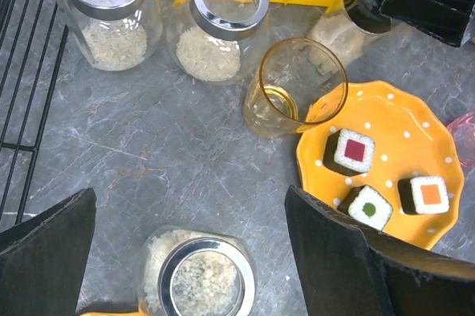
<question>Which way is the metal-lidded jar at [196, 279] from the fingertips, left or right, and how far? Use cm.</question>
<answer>Right by 0.3 cm</answer>
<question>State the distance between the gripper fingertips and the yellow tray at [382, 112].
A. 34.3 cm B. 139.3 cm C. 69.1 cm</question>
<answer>A</answer>
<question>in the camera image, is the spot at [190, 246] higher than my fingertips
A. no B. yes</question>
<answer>A</answer>
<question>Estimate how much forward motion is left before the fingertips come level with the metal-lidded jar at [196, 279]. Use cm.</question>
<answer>0.6 cm</answer>
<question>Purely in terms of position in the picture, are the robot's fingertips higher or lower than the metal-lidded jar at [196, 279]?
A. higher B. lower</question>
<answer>A</answer>
